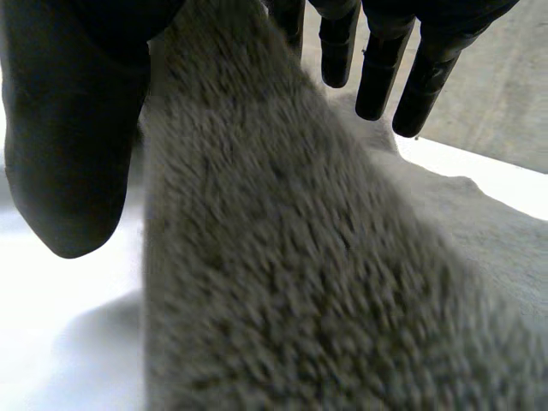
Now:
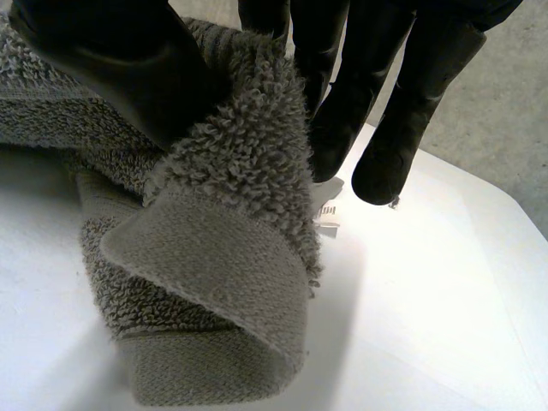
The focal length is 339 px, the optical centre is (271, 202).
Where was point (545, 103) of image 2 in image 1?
out of view
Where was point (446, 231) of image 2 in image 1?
out of view
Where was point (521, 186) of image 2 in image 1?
out of view
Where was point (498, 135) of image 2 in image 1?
out of view
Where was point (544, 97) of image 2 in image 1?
out of view
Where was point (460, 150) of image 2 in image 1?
out of view
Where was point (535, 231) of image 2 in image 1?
out of view
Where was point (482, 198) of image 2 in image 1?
out of view
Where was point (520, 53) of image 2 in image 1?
out of view
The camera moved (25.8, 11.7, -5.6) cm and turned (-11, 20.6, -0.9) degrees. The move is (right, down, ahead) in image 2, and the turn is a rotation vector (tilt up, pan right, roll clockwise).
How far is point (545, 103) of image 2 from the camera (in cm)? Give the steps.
Match in image 1: out of view, so can't triangulate
Depth by eye ~ 54.8 cm
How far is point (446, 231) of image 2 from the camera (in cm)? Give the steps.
Match in image 1: out of view, so can't triangulate
Depth by eye ~ 36.5 cm
